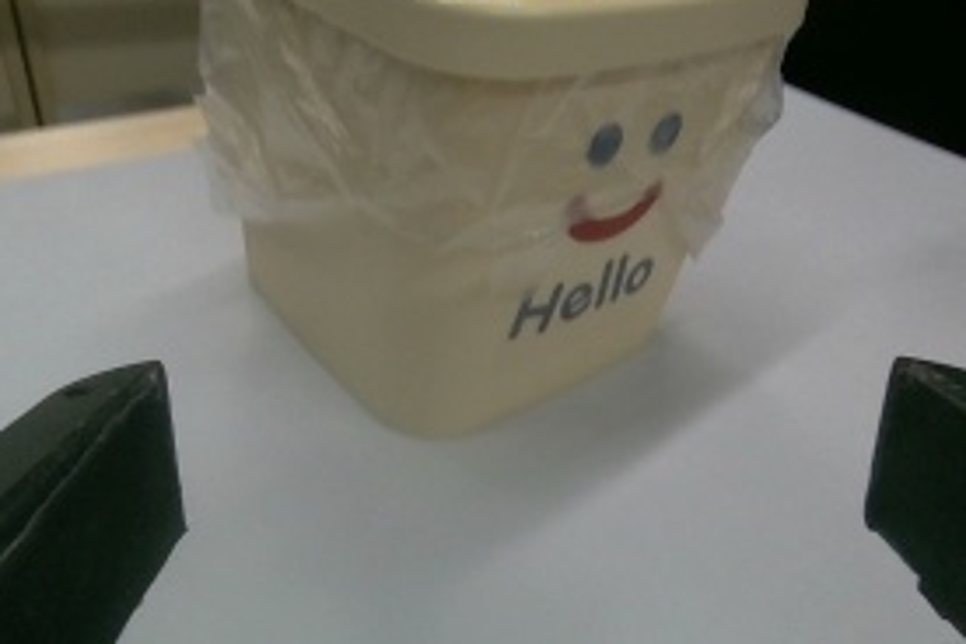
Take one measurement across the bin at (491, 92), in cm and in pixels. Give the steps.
Real size ≈ 18.7 cm
Opposite edges: (215, 180), (733, 180)
Size in the image = 733 − 215 = 518 px
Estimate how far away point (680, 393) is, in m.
0.303
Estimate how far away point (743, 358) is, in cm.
32.6
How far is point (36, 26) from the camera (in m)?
1.303
